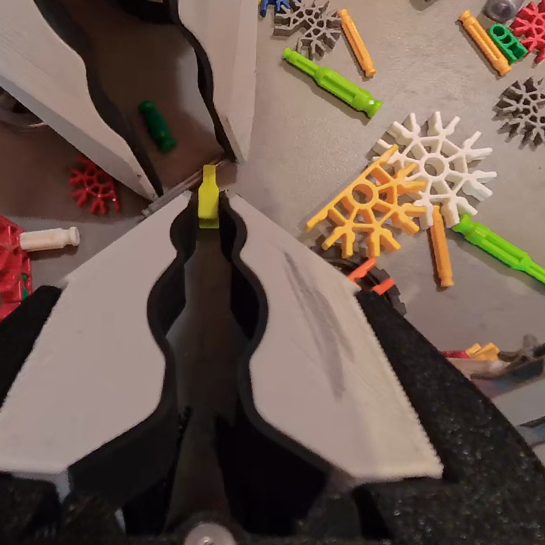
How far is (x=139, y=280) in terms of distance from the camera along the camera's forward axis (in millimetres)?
95

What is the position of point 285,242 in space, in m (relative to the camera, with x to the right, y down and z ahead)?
(0.001, -0.008, 0.112)

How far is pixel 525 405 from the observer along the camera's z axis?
9.4cm

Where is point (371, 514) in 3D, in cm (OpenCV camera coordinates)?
(1.2, 3.0, 6.4)

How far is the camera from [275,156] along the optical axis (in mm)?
157

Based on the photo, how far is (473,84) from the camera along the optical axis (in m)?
0.168

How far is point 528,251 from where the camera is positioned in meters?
0.161

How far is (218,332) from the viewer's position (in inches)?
5.79

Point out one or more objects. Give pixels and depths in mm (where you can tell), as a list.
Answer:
- dark green rod (157,125): 150 mm
- small yellow-green rod (207,200)

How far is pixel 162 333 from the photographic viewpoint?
8.4 centimetres

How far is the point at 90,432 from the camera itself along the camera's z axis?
6.6 centimetres
